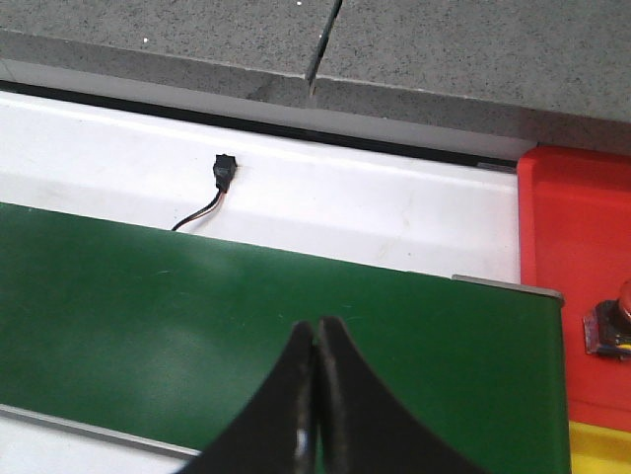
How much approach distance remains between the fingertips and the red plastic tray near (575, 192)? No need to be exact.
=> 0.36 m
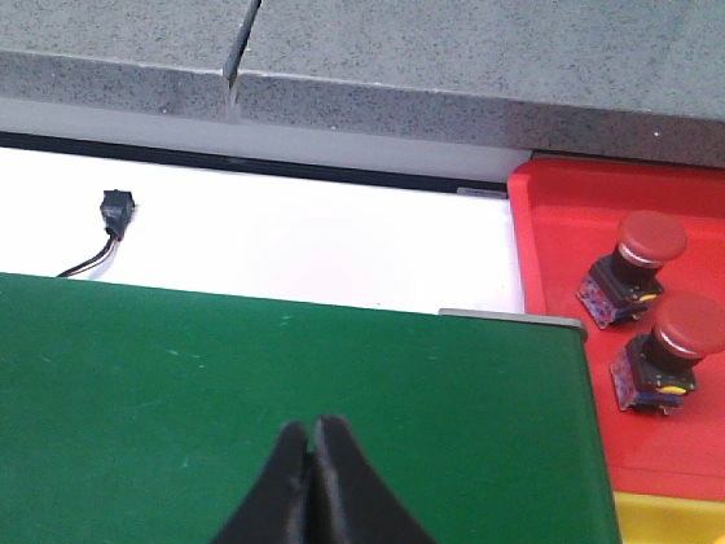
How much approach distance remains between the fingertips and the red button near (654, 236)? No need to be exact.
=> 0.27 m
